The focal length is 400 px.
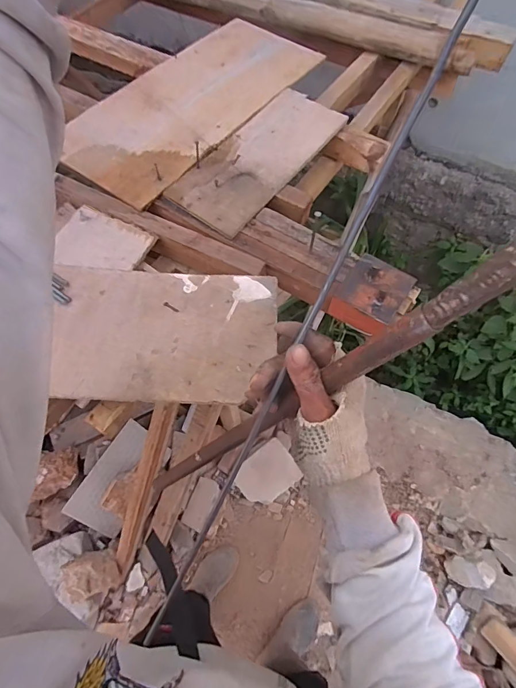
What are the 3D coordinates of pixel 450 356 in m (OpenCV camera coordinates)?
(0.916, 0.061, 1.920)

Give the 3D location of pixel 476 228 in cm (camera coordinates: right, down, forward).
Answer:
(84.7, -44.8, 157.1)

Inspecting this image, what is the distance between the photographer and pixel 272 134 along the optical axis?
74.6cm

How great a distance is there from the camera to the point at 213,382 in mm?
530

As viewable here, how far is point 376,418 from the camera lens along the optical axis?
1513 millimetres

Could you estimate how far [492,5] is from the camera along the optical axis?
1.231 meters

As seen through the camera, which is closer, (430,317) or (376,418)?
(430,317)

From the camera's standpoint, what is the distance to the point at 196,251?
2.086 feet

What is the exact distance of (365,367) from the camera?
0.305 metres

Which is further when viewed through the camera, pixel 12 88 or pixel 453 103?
pixel 453 103

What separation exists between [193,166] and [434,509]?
133.7 centimetres

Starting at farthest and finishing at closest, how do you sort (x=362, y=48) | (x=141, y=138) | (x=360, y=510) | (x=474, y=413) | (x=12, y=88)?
(x=474, y=413)
(x=362, y=48)
(x=141, y=138)
(x=360, y=510)
(x=12, y=88)

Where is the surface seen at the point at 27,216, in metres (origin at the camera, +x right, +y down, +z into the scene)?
(-0.153, -0.085, 0.269)

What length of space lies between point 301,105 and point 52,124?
0.637 metres

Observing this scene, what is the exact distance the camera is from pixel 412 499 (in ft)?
4.627

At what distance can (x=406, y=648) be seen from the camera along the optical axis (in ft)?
1.018

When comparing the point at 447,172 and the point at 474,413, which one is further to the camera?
the point at 474,413

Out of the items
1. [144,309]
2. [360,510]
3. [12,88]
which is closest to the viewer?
[12,88]

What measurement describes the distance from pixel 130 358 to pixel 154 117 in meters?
0.495

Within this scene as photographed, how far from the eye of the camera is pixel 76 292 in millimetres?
581

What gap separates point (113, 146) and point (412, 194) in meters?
1.288

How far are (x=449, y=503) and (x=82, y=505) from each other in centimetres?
121.0

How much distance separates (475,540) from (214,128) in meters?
1.438
